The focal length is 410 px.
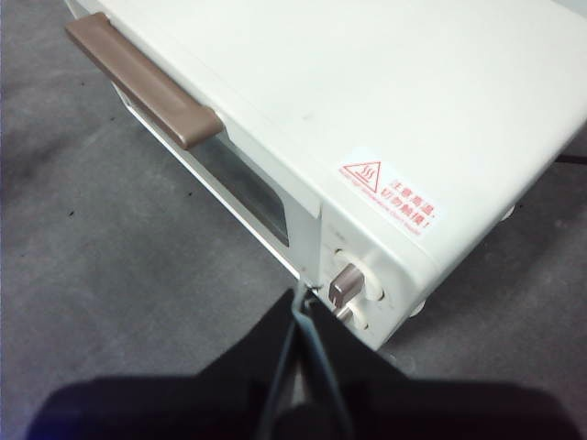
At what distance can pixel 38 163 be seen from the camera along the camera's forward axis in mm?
456

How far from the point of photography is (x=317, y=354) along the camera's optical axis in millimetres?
91

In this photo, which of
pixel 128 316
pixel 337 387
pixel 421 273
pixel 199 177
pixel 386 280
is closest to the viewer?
pixel 337 387

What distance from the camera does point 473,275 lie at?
39.1cm

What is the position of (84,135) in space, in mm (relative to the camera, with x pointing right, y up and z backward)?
(-246, 95, -474)

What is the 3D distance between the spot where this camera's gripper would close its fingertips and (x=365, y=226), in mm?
65

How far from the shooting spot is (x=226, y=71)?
23.5 centimetres

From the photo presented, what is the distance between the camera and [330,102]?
8.74 inches

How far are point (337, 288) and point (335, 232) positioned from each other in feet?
0.094

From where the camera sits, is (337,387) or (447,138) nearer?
(337,387)

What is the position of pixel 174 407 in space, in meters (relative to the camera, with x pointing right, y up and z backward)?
(-0.016, -0.024, -0.053)

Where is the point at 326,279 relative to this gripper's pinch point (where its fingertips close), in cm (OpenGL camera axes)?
(1.8, -1.6, -15.1)

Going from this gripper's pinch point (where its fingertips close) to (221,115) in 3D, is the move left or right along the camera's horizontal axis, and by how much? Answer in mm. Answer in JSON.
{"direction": "left", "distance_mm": 45}

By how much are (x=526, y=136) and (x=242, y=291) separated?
0.880ft

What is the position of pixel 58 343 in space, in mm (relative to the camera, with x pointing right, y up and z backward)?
(-214, -110, -366)

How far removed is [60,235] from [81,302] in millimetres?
78

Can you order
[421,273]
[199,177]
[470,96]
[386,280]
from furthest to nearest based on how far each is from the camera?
[199,177]
[470,96]
[386,280]
[421,273]

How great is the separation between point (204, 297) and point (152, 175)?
0.502 feet

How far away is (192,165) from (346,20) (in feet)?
0.690

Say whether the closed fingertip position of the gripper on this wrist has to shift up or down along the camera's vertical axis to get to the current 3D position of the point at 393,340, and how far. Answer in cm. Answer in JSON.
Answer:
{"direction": "down", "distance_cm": 8.2}

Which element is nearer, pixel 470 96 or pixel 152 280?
pixel 470 96

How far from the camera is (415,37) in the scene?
245mm

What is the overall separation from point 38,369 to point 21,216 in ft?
0.527

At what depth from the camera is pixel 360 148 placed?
0.207 metres

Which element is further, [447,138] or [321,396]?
[447,138]

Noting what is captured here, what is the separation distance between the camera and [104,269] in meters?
0.399

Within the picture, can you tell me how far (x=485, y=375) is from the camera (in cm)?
35.1
